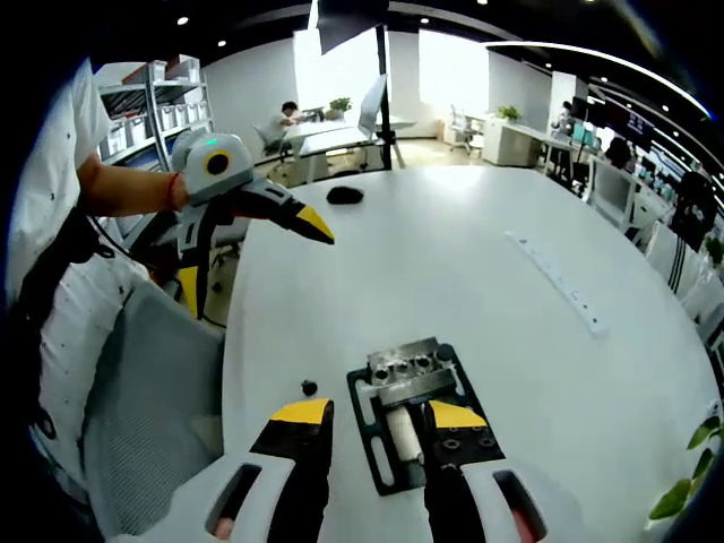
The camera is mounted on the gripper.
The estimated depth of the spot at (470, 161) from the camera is 3.16 meters.
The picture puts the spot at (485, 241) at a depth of 0.45 meters.
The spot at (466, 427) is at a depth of 0.08 meters.
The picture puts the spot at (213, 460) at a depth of 0.19 meters.
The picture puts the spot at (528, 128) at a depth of 2.85 meters.
